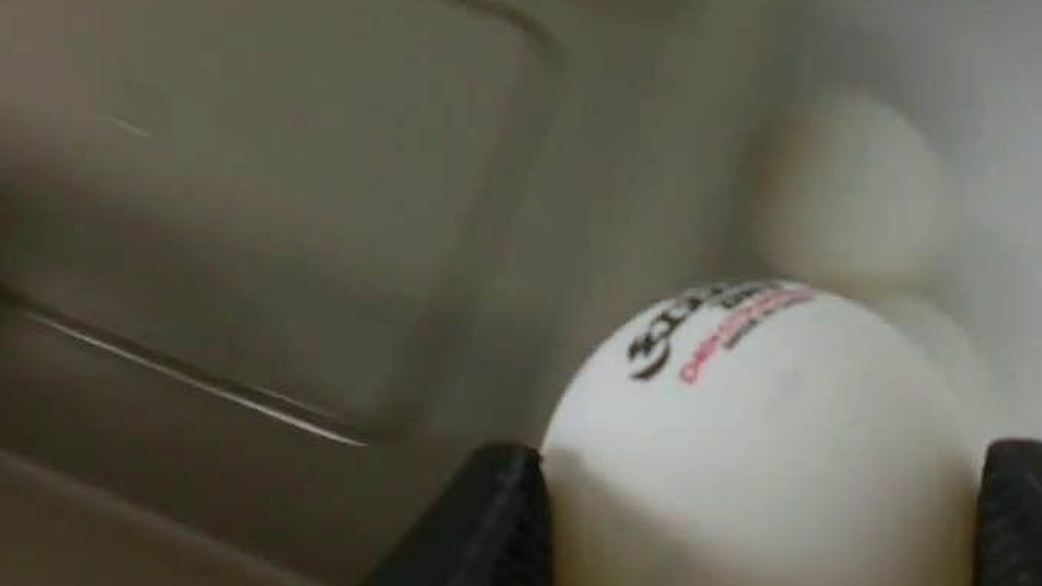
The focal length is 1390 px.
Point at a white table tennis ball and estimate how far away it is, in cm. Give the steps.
Pixel: (758, 460)
Edges: (553, 499), (973, 499)
Apparent size = 973 − 553 = 420 px
Real size ≈ 3.4 cm
Depth = focal length × real size / apparent size = 1390 × 3.4 / 420 = 11.3 cm
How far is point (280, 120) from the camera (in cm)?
31.7
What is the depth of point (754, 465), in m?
0.11
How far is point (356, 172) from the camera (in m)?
0.31
